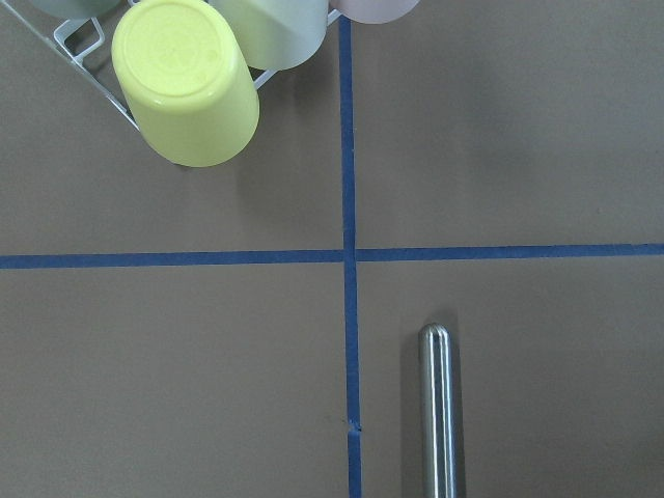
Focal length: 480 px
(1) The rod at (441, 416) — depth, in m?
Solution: Roughly 0.368 m from the viewpoint.
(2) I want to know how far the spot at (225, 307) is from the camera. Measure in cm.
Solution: 37.5 cm from the camera.
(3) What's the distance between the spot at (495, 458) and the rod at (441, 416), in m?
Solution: Straight line: 0.062 m.
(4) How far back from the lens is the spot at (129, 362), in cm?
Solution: It's 36.9 cm away.
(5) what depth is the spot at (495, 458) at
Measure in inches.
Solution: Depth: 15.1 in.
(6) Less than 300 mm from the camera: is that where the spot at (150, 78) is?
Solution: Yep
